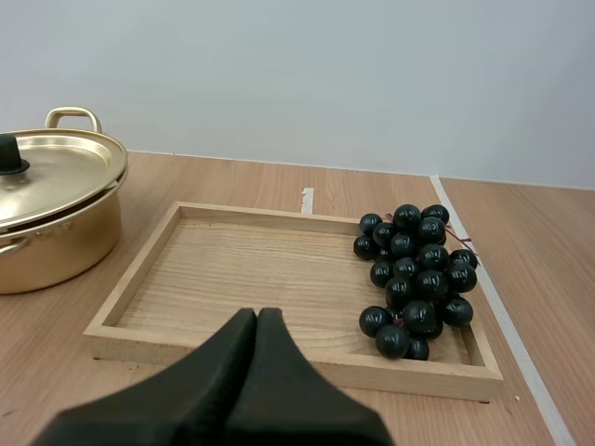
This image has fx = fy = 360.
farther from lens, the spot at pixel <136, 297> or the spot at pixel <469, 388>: the spot at pixel <136, 297>
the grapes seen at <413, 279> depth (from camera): 255 millimetres
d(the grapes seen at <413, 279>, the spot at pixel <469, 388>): 76 millimetres
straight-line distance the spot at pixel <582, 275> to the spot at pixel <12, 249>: 469 millimetres
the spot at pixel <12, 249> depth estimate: 239 millimetres
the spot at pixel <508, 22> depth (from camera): 370 millimetres
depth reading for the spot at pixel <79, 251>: 282 millimetres
